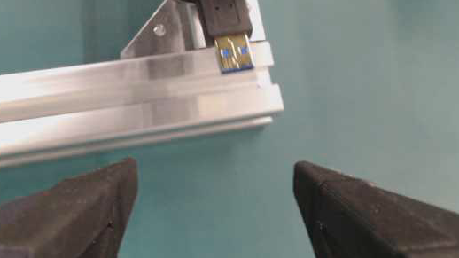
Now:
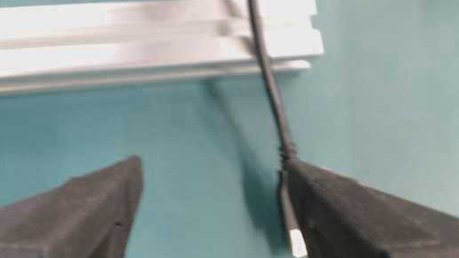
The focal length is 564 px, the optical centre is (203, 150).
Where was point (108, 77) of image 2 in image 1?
[46, 150]
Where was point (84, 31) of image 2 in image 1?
[13, 104]
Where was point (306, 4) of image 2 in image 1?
[261, 55]
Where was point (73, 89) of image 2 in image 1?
[9, 164]
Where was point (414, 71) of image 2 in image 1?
[387, 114]
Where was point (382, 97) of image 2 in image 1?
[354, 146]
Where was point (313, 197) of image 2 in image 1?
on the gripper
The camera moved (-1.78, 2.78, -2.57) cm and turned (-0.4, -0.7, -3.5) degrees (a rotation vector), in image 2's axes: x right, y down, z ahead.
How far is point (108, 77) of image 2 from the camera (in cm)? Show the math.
Match in image 1: (46, 150)
Lens distortion: small
With the camera's turn undone = (46, 150) rotated by (0.4, 0.7, 3.5) degrees = (54, 137)
Parallax in y = 137 - 77 = 60 px
Pixels from centre = 137 - 150 = -13 px
Depth = (focal length × move down - pixels from centre × move ahead) / parallax = (564 × 2.78 - (-13) × (-2.57)) / 60 = (1567.92 - 33.41) / 60 = 1534.51 / 60 = 25.6 cm
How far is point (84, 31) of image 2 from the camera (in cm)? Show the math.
Match in image 1: (13, 104)
Lens distortion: small
With the camera's turn undone = (13, 104) rotated by (0.4, 0.7, 3.5) degrees = (24, 89)
Parallax in x = 24 - 84 = -60 px
Pixels from centre = 24 - 203 = -179 px
Depth = (focal length × move right - pixels from centre × move ahead) / parallax = (564 × (-1.78) - (-179) × (-2.57)) / (-60) = (-1003.92 - 460.03) / (-60) = -1463.95 / (-60) = 24.4 cm
